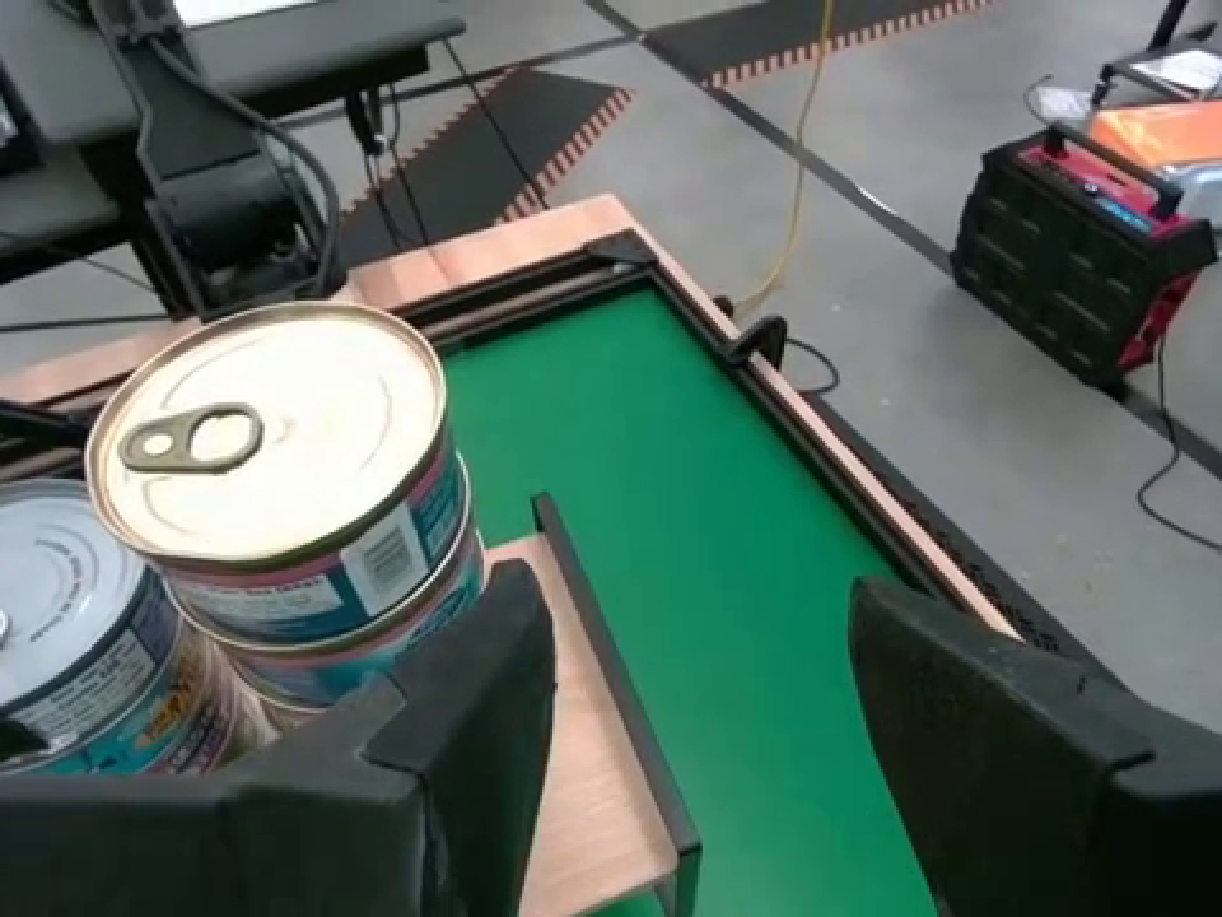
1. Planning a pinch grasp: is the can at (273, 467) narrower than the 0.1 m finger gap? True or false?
true
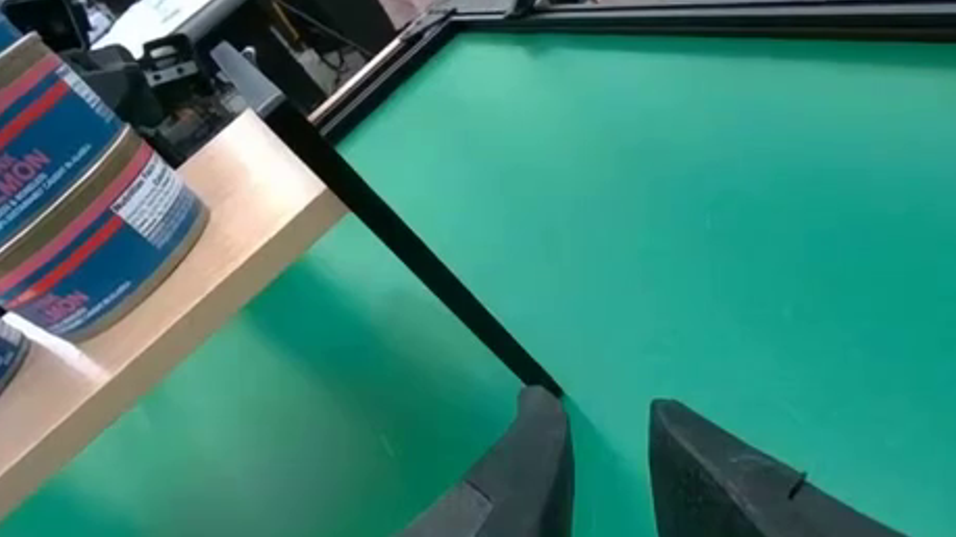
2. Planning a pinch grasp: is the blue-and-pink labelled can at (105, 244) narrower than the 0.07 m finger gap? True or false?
true
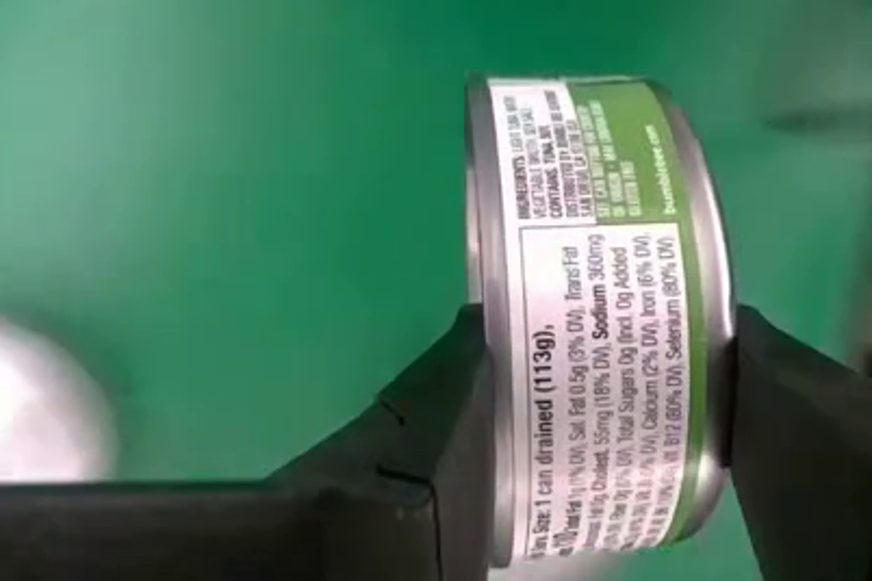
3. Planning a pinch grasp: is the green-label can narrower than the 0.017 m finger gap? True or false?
false
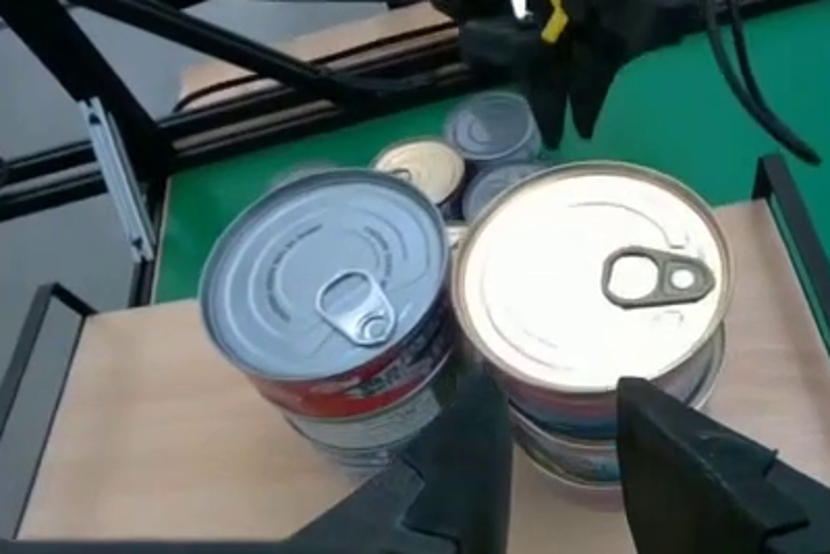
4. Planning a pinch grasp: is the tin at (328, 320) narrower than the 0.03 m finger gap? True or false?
false
